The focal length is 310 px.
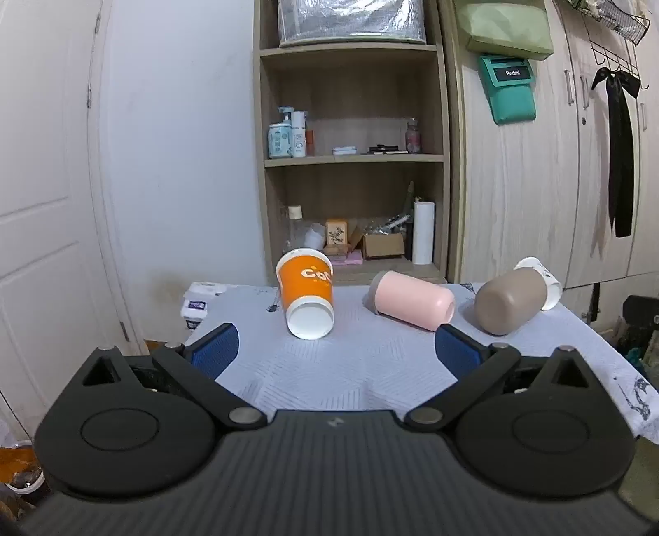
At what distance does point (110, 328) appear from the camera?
111.6 centimetres

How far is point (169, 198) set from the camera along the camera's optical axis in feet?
3.733

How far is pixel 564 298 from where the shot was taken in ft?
2.530

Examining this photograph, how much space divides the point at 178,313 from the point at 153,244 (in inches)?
13.64

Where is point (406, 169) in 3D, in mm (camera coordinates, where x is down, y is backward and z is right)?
(-288, -1002, 251)

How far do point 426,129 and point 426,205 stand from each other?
0.243 meters

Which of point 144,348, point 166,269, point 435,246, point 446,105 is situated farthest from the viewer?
point 144,348

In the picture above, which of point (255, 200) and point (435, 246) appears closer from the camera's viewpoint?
point (435, 246)

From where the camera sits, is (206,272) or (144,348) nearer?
(206,272)

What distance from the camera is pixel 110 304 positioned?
3.721ft

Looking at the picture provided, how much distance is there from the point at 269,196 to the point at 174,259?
0.687m

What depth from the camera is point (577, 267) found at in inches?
28.88

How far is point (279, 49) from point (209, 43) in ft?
1.799

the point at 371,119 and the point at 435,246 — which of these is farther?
the point at 371,119

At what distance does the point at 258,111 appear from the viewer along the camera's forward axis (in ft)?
2.355

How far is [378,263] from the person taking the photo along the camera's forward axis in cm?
90.2

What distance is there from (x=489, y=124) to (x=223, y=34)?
40.47 inches

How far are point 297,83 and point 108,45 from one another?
3.342ft

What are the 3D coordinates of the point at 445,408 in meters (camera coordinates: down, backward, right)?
(0.036, -0.062, 0.026)

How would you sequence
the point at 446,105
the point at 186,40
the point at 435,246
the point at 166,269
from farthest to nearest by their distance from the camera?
1. the point at 166,269
2. the point at 186,40
3. the point at 435,246
4. the point at 446,105

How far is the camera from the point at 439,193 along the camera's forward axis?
2.624ft

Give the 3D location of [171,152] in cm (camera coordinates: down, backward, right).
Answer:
(-41.2, -108.0, -65.4)

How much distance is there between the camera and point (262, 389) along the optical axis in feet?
0.976
